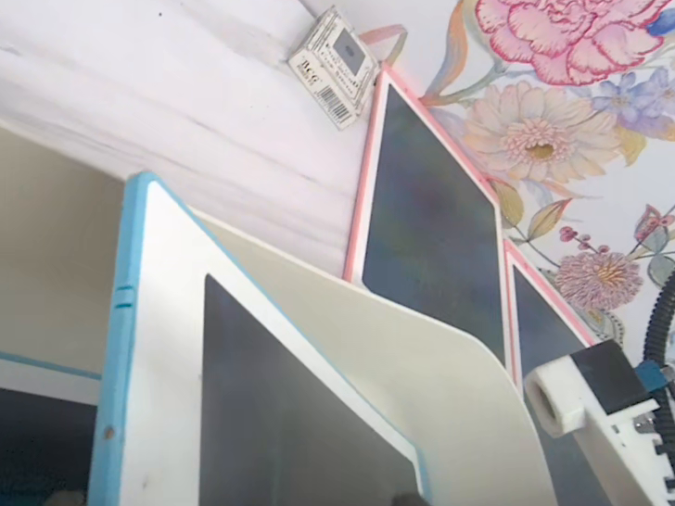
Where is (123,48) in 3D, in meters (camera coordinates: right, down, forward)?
(-0.116, -0.103, 0.315)

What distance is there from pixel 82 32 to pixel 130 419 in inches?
10.19

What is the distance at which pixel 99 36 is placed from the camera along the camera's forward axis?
30.3 cm

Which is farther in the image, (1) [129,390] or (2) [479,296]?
(2) [479,296]

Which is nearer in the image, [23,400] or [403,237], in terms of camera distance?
[23,400]

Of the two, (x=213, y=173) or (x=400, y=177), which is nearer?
(x=213, y=173)

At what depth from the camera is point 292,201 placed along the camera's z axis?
38.7 centimetres

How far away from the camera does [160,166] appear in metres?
0.307

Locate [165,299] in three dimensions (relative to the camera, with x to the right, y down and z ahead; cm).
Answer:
(-3.2, 0.8, 11.1)

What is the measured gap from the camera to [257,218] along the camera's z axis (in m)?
0.352

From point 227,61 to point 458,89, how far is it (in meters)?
0.272

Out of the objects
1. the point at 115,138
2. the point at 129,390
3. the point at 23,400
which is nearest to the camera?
the point at 129,390

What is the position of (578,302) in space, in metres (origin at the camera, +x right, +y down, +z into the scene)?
(0.261, 0.047, 0.760)

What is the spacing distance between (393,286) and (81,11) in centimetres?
25.6

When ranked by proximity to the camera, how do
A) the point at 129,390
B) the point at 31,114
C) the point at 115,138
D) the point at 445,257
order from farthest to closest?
1. the point at 445,257
2. the point at 115,138
3. the point at 31,114
4. the point at 129,390

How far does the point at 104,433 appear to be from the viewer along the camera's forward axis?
9.2cm

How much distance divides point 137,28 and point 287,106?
0.125 m

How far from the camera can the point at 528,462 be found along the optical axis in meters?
0.344

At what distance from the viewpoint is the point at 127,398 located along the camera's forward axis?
94 millimetres

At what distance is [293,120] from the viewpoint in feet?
1.388

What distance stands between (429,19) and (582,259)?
0.310 metres

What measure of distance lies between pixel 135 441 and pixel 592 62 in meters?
0.555

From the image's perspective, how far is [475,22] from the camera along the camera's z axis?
544mm
